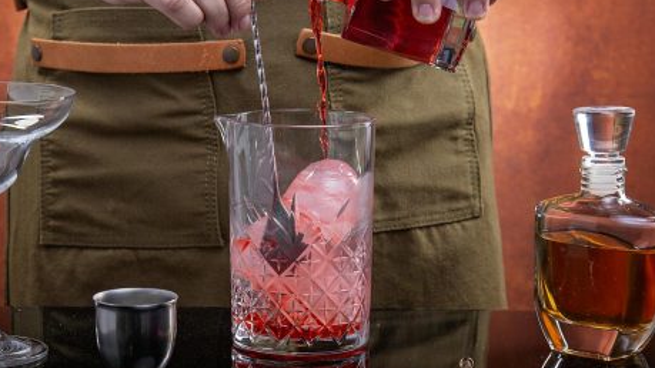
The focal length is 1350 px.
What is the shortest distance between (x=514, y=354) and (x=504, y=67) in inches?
77.2

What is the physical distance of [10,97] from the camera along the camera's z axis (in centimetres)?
114

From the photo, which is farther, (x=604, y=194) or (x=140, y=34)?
(x=140, y=34)

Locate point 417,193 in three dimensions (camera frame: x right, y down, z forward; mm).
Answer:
(102, 10, 1545)

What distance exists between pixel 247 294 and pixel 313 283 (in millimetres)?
55

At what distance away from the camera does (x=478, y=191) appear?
5.21 feet

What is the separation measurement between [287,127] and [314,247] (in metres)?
0.09

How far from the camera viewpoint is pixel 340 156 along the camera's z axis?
1003mm

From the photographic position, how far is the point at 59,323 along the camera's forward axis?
47.1 inches

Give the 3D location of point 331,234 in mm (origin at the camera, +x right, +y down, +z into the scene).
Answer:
(3, 38, 1007)

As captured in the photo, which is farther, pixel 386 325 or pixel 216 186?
pixel 216 186

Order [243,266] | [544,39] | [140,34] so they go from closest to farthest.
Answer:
[243,266] < [140,34] < [544,39]

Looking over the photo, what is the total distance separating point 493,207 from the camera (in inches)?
64.3

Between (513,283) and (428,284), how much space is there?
5.11 ft

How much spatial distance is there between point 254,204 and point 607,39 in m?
2.12

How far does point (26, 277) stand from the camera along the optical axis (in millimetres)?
1565

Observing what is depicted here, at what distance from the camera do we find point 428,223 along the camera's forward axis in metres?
1.55

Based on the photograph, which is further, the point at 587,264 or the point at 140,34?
the point at 140,34

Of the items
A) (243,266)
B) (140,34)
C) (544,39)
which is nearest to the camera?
(243,266)

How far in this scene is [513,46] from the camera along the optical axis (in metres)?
3.00

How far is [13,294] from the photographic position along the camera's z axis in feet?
5.24

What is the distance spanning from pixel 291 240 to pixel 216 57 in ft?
1.70

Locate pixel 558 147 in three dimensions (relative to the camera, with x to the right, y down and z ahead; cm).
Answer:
(52, -8, 305)
